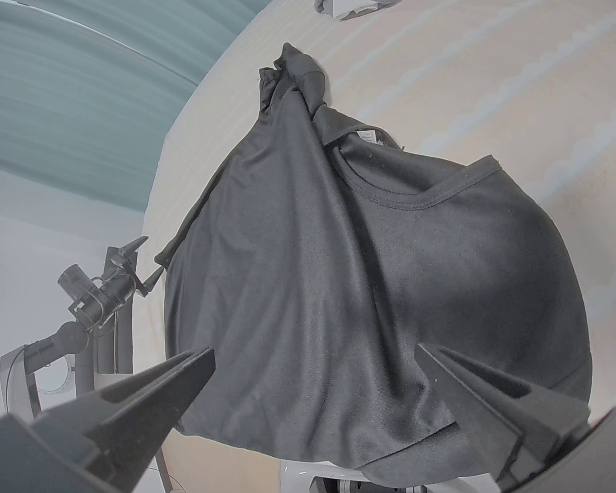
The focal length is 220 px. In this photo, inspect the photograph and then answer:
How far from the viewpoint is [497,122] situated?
0.11 m

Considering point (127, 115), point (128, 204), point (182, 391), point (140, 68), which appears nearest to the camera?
point (182, 391)

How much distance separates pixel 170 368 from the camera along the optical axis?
0.215ft

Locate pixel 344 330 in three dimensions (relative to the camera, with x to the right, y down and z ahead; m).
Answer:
(0.026, 0.060, 0.152)

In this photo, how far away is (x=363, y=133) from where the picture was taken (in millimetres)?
171

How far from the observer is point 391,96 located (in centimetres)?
17.6

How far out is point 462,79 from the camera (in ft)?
0.43

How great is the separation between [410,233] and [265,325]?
0.16 meters

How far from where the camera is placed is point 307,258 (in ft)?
0.61

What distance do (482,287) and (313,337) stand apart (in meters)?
0.13

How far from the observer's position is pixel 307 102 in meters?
0.23

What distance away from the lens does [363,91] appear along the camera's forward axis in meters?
0.20

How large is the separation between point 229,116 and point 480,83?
470 millimetres

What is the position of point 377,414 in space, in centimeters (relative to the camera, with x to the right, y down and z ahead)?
(4.8, 11.5, 12.5)

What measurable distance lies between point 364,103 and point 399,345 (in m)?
0.22

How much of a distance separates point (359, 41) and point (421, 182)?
23.9 centimetres

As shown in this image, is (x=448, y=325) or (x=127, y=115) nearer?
(x=448, y=325)

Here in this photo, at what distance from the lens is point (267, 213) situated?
0.804 ft

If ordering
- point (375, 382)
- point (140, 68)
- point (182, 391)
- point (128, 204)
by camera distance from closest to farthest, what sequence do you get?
point (182, 391), point (375, 382), point (140, 68), point (128, 204)

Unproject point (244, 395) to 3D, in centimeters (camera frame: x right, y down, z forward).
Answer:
(-7.0, 16.5, 21.1)

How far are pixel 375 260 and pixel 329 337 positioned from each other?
68 mm

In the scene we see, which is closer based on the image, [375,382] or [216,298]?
[375,382]

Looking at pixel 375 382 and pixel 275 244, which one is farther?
pixel 275 244
